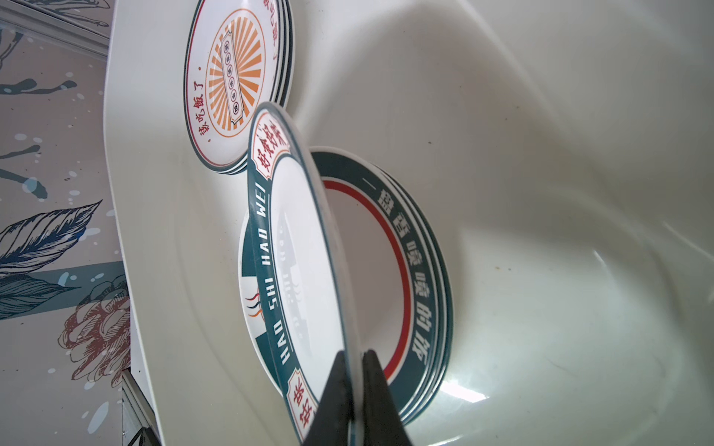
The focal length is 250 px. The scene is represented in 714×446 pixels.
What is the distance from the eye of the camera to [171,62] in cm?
29.5

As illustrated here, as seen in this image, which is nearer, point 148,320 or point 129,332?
point 148,320

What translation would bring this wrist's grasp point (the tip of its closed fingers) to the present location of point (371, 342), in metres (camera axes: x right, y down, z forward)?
(0.012, 0.028, 0.076)

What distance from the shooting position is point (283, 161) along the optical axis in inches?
5.58

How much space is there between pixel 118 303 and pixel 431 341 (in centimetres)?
82.5

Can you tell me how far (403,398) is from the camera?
0.464 feet

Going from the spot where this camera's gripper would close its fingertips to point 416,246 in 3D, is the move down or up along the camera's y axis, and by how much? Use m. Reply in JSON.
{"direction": "up", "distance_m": 0.037}

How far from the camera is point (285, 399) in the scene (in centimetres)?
18.1

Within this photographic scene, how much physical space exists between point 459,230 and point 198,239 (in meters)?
0.285

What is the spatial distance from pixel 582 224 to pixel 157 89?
1.372 feet

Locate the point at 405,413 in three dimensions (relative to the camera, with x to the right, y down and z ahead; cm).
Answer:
(2.8, 10.2, 14.1)

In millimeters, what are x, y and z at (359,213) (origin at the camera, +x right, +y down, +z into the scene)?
(3, -4, 171)

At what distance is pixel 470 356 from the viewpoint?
0.458 feet

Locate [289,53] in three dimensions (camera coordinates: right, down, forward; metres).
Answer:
(-0.051, -0.120, 0.194)

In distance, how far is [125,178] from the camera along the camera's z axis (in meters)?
0.281

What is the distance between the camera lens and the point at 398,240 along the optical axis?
0.142 metres

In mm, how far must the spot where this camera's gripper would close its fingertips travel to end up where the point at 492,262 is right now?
87

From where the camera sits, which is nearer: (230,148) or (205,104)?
(230,148)

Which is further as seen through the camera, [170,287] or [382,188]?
[170,287]

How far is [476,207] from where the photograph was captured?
0.445 ft

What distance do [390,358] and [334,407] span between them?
96 millimetres

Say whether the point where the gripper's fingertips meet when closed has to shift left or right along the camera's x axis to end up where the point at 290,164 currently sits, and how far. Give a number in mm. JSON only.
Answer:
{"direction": "left", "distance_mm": 34}

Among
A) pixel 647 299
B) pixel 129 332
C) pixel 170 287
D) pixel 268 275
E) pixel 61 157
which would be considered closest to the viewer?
pixel 647 299

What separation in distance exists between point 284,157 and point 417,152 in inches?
3.12

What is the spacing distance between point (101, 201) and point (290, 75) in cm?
67.7

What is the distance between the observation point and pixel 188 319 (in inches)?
9.67

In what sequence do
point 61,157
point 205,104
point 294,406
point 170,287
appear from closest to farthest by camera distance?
point 294,406, point 170,287, point 205,104, point 61,157
